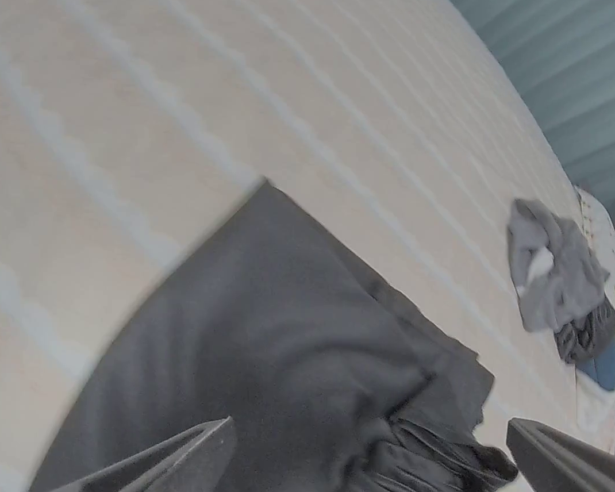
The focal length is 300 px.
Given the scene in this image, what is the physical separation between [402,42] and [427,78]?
0.077 meters

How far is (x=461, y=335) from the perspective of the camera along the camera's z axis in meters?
0.270

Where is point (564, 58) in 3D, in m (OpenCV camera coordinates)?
(1.044, -0.866, 0.884)

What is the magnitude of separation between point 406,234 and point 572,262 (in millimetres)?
333

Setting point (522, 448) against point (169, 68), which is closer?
point (522, 448)

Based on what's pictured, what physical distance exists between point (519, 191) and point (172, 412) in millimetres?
630

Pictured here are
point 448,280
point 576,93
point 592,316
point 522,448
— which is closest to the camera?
point 522,448

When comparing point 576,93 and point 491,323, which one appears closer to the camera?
point 491,323

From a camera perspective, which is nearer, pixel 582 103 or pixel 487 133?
pixel 487 133

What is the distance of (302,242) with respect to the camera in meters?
0.201

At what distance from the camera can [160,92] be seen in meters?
0.200

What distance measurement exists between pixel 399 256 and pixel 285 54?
22.6cm

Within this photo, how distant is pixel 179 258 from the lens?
17.3cm

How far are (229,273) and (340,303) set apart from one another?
0.249ft

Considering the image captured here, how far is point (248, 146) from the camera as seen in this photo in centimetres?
22.1

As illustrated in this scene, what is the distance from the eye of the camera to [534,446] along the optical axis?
2.14 inches

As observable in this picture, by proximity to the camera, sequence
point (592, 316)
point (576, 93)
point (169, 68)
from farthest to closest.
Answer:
point (576, 93) > point (592, 316) > point (169, 68)

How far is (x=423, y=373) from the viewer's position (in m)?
0.214

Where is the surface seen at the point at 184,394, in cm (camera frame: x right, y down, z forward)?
(-6.5, 7.2, 13.8)

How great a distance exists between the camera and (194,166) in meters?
0.195

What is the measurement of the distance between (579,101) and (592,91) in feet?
0.270

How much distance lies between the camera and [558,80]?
0.955 m

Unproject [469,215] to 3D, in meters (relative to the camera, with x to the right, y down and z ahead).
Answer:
(0.206, -0.044, 0.350)
